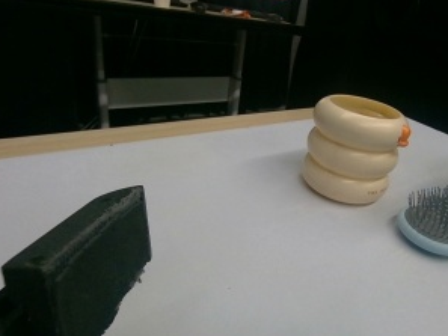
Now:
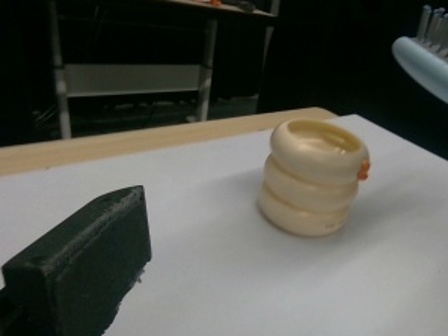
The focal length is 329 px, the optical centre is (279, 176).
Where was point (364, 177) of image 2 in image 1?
[404, 143]
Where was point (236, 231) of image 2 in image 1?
[282, 198]
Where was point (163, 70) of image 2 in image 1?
[195, 81]
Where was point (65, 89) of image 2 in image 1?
[107, 101]
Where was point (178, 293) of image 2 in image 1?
[235, 243]
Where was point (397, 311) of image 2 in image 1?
[443, 268]
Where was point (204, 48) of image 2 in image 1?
[233, 60]
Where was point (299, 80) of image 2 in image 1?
[326, 87]
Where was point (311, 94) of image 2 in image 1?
hidden
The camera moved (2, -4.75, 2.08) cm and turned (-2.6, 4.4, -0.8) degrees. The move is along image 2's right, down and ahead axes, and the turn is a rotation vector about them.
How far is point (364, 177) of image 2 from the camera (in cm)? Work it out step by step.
Same point in image 1: (404, 143)
Lens distortion: small
Without the rotation = (404, 143) rotated by (2.6, -4.4, 0.8) degrees = (377, 130)
Disparity in y = 130 - 177 = -47 px
Pixels from centre = 130 - 176 = -46 px
Depth = (focal length * move down - pixels from centre * move ahead) / disparity = (329 * (-4.75) - (-46) * 2.08) / (-47) = (-1562.75 - (-95.68)) / (-47) = -1467.07 / (-47) = 31.2 cm
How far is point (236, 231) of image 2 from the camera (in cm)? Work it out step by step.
Same point in image 1: (282, 198)
Lens distortion: small
Without the rotation = (282, 198) rotated by (2.6, -4.4, 0.8) degrees = (257, 183)
Disparity in y = 183 - 231 = -48 px
Pixels from centre = 183 - 176 = 7 px
Depth = (focal length * move down - pixels from centre * move ahead) / disparity = (329 * (-4.75) - 7 * 2.08) / (-48) = (-1562.75 - 14.56) / (-48) = -1577.31 / (-48) = 32.9 cm
